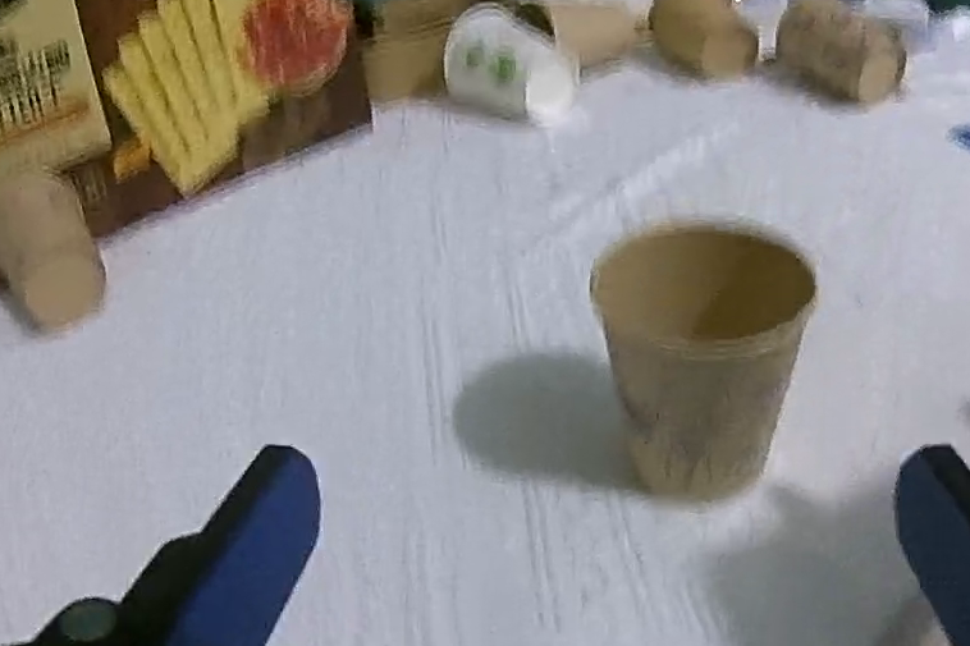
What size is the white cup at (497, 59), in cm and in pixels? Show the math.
True span ~ 10.5 cm
Endpoints: (446, 42), (577, 88)
Span in pixels = sqrt((577 - 446)**2 + (88 - 42)**2) = 139 px
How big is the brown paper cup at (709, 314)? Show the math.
True span ~ 9.7 cm
Endpoints: (688, 224), (749, 482)
Span in pixels = sqrt((749 - 688)**2 + (482 - 224)**2) = 265 px
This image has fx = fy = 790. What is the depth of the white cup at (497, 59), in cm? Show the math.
Depth = focal length * true span / span in pixels = 790 * 10.5 / 139 = 59.7 cm
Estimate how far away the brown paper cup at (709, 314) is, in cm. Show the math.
Depth = focal length * true span / span in pixels = 790 * 9.7 / 265 = 28.9 cm
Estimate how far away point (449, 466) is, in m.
0.30
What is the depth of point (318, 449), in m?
0.31
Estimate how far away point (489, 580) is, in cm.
25.4
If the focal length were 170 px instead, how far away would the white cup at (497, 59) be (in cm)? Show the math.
Depth = focal length * true span / span in pixels = 170 * 10.5 / 139 = 12.8 cm
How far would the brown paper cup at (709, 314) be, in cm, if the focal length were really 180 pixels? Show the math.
Depth = focal length * true span / span in pixels = 180 * 9.7 / 265 = 6.6 cm
